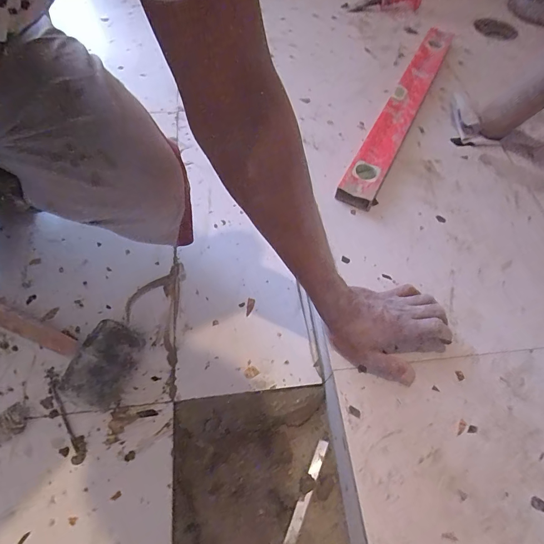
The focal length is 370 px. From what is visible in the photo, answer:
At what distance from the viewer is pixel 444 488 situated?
39.2 cm

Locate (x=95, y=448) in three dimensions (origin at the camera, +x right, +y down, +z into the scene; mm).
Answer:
(-216, 215, 448)

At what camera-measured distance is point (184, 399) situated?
0.482 metres

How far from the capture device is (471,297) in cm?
51.6

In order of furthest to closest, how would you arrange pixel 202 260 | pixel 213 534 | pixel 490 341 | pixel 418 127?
pixel 418 127 > pixel 202 260 > pixel 490 341 > pixel 213 534

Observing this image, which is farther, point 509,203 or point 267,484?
point 509,203

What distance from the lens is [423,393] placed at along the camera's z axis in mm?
441

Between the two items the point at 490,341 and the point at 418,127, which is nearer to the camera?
the point at 490,341

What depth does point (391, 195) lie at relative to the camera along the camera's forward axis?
2.003 ft

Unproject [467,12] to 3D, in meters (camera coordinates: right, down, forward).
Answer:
(0.480, -0.637, 0.901)

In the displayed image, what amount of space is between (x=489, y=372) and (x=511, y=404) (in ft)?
0.136

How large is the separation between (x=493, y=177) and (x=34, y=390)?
2.565ft

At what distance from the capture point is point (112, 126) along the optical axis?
0.393 metres

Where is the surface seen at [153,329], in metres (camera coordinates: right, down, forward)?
(-0.172, 0.083, 0.532)

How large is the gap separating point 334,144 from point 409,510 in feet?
1.846

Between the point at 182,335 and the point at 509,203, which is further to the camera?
the point at 509,203

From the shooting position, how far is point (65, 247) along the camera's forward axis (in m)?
0.600

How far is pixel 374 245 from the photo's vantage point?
55.4cm

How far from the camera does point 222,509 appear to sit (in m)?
0.436

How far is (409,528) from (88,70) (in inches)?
23.44

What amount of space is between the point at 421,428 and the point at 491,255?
290 millimetres

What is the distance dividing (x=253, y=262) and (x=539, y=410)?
16.63 inches

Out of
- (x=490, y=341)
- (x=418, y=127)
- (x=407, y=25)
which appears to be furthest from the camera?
(x=407, y=25)
